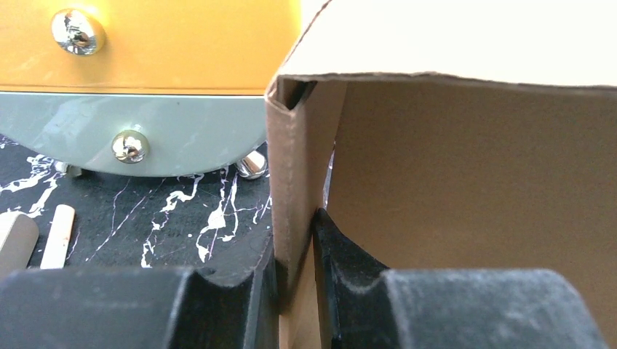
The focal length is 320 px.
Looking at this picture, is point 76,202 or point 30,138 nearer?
point 30,138

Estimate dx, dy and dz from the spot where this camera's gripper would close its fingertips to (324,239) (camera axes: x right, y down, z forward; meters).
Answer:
(0.009, 0.003, -0.046)

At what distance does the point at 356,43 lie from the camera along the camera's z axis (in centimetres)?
7.8

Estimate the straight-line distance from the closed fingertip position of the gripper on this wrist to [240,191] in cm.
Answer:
12.7

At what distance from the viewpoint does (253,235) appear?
10.9cm

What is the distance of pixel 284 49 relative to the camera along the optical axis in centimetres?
17.8

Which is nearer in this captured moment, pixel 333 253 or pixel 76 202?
pixel 333 253

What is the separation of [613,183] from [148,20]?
0.243 m

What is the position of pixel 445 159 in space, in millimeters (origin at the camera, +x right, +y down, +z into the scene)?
(68, -9, 150)

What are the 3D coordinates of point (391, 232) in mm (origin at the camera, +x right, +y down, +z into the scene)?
(49, 30, 171)

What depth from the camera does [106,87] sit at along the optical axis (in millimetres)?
188

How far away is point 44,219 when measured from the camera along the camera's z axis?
24.0 cm

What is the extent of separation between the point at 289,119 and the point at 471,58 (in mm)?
43

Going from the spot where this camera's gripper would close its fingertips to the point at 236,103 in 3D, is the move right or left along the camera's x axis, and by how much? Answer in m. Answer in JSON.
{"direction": "left", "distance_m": 0.040}

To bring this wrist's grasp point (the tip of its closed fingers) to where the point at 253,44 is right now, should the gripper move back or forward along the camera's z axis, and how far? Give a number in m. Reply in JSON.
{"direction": "forward", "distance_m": 0.025}

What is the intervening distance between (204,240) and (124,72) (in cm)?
12.3

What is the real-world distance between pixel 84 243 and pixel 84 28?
151 mm

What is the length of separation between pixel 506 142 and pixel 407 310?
0.467ft

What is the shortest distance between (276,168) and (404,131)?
83mm

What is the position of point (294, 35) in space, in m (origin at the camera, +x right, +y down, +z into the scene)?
(-0.005, -0.078, 0.173)

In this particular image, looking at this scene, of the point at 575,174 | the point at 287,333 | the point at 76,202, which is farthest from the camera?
the point at 76,202

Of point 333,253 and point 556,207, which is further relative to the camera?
point 556,207

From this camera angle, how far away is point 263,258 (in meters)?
0.088

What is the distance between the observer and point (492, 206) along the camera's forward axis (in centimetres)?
16.0

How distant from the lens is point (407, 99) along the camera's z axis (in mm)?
137

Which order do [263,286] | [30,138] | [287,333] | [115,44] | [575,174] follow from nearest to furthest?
[263,286] < [287,333] < [575,174] < [115,44] < [30,138]

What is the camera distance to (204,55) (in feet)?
0.582
